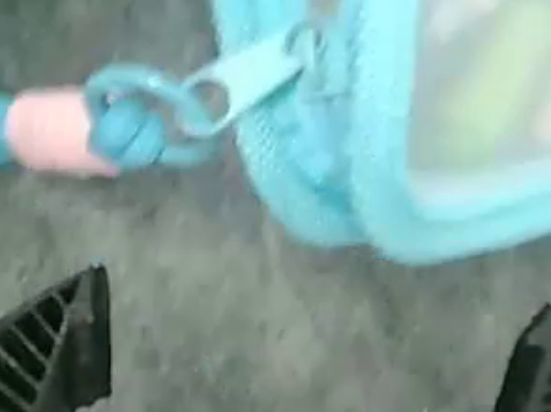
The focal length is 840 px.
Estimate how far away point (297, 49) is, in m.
0.180
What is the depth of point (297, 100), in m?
0.181
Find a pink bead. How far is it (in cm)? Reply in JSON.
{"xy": [45, 128], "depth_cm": 18.9}
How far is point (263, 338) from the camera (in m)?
0.208
